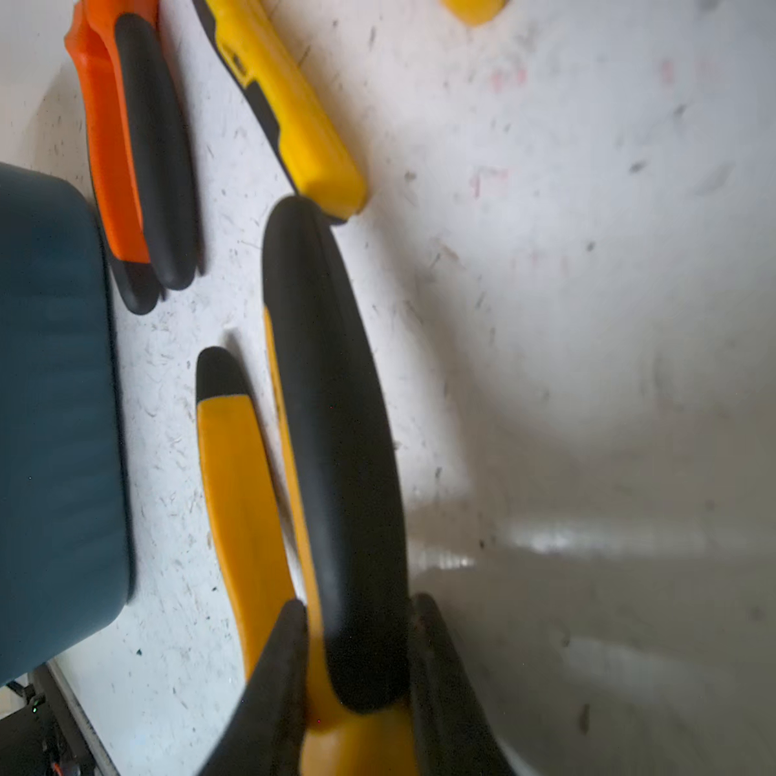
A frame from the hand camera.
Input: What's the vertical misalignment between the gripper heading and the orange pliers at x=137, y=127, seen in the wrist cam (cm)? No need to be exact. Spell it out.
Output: Nine centimetres up.
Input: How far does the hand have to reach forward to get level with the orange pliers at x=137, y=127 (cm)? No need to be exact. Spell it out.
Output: Nine centimetres.
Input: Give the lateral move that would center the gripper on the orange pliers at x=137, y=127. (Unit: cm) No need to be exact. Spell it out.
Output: Seven centimetres to the left.
